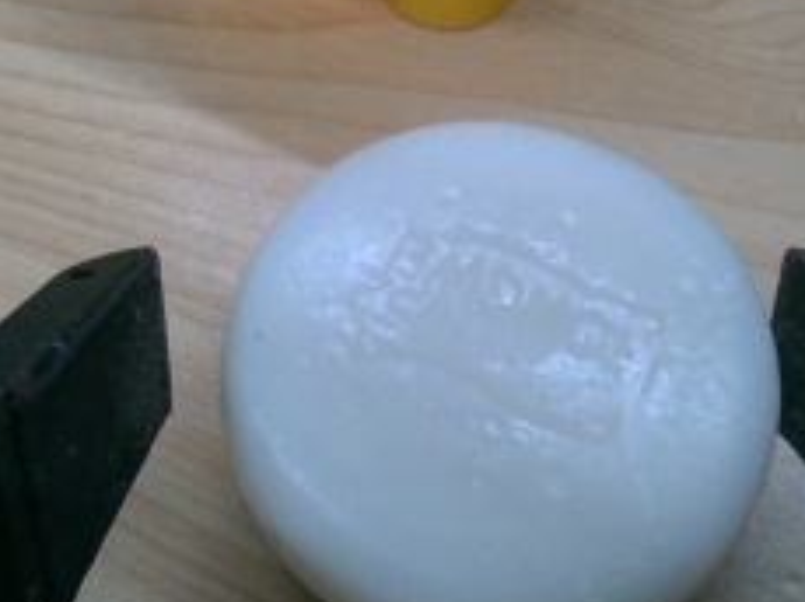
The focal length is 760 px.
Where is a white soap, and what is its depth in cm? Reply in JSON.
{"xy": [502, 372], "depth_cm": 8.2}
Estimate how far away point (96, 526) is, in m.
0.076
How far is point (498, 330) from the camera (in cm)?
8.4
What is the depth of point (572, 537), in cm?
7.6
